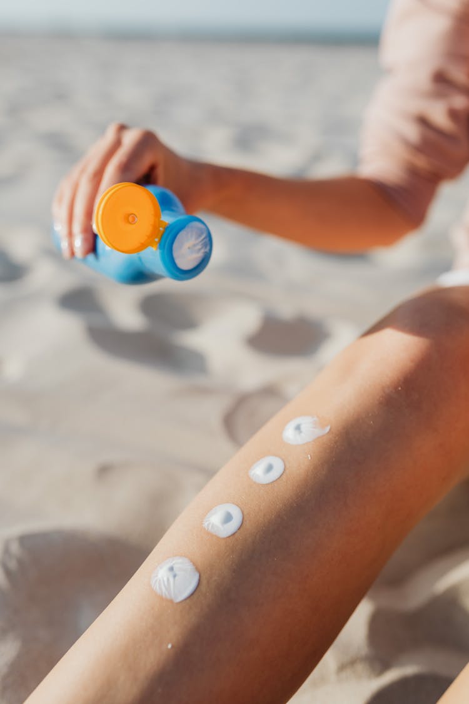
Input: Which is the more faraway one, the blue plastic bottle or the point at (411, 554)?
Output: point at (411, 554)
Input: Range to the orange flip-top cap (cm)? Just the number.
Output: 74.3
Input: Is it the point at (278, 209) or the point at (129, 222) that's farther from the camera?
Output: point at (278, 209)
